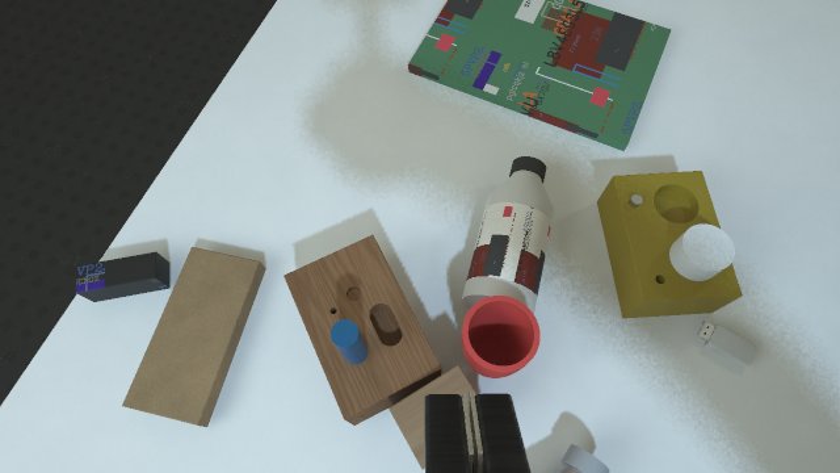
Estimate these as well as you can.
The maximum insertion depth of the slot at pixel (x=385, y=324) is 1.7 cm.
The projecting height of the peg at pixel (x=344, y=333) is 5.6 cm.
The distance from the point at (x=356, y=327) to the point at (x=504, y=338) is 14.3 cm.
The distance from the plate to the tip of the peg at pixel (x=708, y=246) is 2.3 cm.
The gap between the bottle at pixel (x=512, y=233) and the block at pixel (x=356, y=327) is 4.1 cm.
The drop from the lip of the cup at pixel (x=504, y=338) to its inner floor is 7.5 cm.
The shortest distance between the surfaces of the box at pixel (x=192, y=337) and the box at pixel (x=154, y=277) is 1.3 cm.
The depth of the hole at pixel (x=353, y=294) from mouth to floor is 0.4 cm.
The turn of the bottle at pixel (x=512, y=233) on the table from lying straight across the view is 74 deg.
